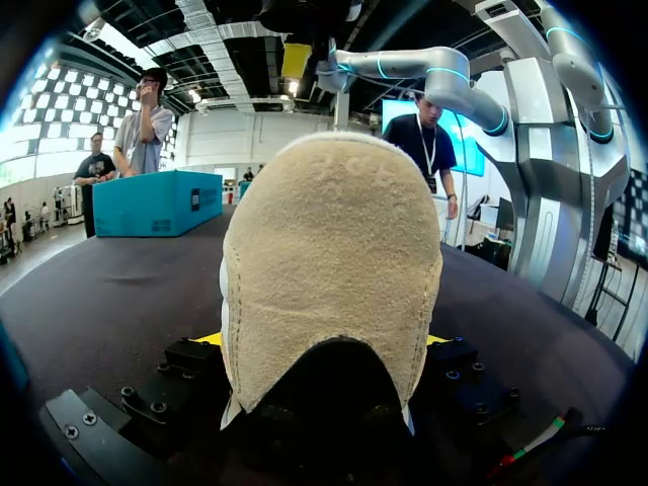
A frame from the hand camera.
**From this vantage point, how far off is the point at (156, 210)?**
1.1 feet

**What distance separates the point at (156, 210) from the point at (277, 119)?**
22.9 feet

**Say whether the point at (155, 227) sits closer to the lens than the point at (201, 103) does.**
yes

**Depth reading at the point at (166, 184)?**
1.1 feet

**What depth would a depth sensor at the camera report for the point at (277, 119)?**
19.5 feet

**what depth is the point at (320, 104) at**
19.0 feet

